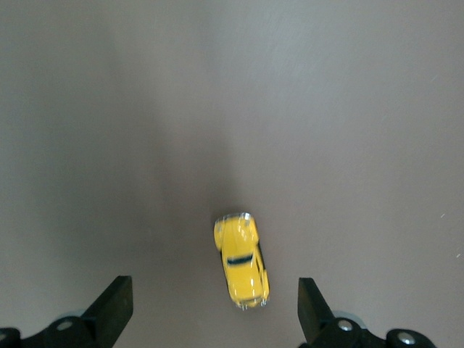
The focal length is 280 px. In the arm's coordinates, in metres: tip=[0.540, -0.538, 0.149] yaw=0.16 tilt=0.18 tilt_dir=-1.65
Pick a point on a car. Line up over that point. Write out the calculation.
Car: pixel (242, 261)
Spot straight below the gripper: (230, 197)
Offset right in the picture ≈ 0.013 m
Offset up in the picture ≈ -0.055 m
Picture right, in the arm's axes = (cos(yaw), sin(yaw)) = (cos(0.16), sin(0.16)) = (0.987, 0.159)
Picture up, in the arm's axes = (-sin(yaw), cos(yaw)) = (-0.159, 0.987)
Move = offset right * picture right + offset up * picture up = 0.013 * (0.987, 0.159) + (-0.055) * (-0.159, 0.987) = (0.022, -0.052) m
New position = tip + move = (0.540, -0.538) + (0.022, -0.052) = (0.562, -0.590) m
Length of the move = sqrt(0.022^2 + (-0.052)^2) = 0.056 m
Lined up already (within 0.02 m)? 0.056 >= 0.02, so no
